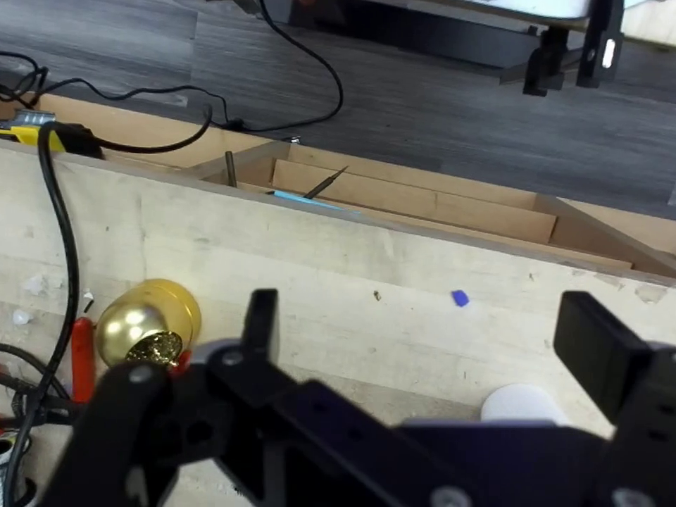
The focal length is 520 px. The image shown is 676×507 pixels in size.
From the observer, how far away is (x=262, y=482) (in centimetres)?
10.1

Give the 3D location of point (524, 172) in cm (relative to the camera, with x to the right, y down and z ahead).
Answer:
(46.6, -20.2, 130.7)

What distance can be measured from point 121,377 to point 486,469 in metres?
0.071

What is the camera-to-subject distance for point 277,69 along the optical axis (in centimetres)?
128.3

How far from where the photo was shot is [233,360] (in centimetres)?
11.2

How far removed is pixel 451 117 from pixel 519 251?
3.079 feet

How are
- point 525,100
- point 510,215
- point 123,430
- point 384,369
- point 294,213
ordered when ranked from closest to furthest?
point 123,430, point 294,213, point 384,369, point 510,215, point 525,100

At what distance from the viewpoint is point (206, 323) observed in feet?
1.453

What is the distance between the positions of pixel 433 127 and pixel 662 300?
0.953 metres

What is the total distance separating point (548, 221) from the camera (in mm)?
1037

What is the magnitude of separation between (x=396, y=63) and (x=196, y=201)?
3.198 feet

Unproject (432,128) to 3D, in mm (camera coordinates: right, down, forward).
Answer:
(233, -311, 1294)

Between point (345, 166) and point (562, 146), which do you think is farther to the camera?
point (562, 146)

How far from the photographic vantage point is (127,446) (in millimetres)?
86

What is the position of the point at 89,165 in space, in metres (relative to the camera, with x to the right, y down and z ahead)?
(-0.203, -0.072, 0.416)

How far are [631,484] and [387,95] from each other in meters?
1.281

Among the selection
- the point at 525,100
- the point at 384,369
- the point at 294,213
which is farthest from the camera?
the point at 525,100

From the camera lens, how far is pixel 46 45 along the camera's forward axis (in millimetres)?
1318

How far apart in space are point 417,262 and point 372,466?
343 mm

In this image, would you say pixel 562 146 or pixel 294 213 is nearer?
pixel 294 213

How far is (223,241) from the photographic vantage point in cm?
42.2

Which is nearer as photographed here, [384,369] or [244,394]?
[244,394]

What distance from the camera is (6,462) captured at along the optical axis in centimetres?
44.5
